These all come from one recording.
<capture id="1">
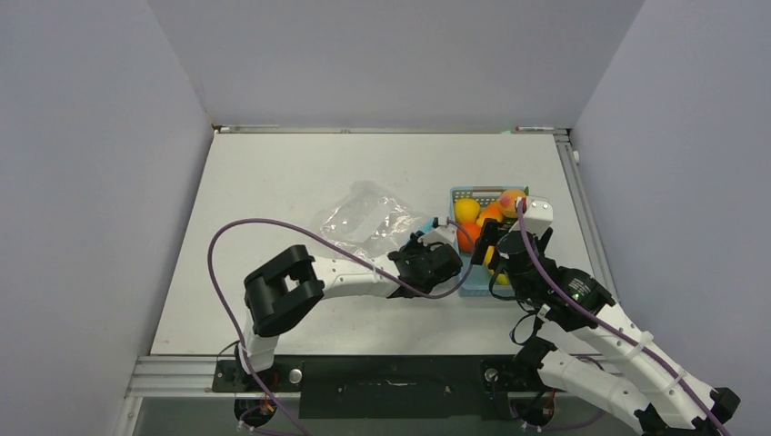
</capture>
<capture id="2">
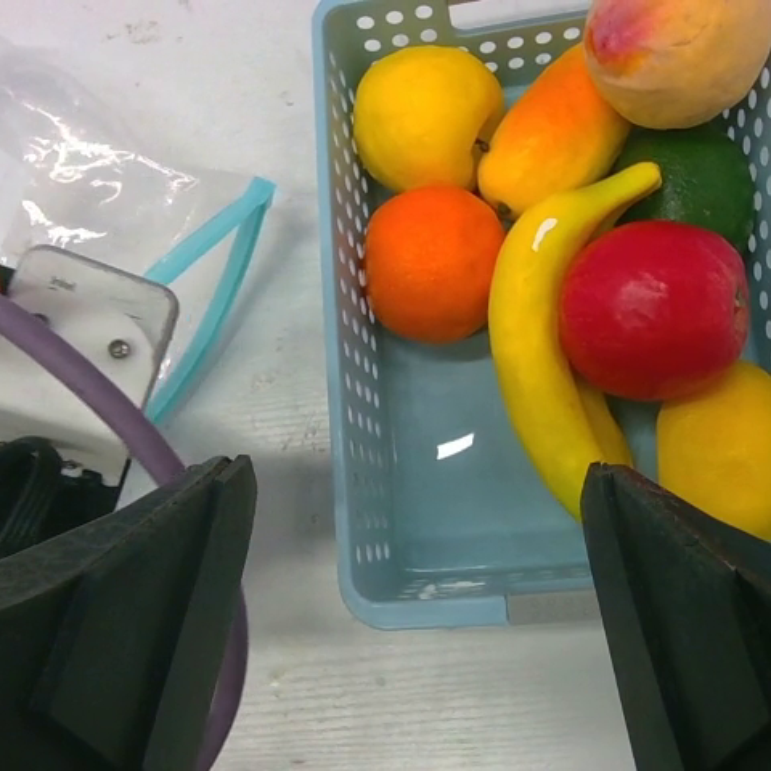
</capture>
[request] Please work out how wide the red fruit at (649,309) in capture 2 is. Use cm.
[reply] 7.3
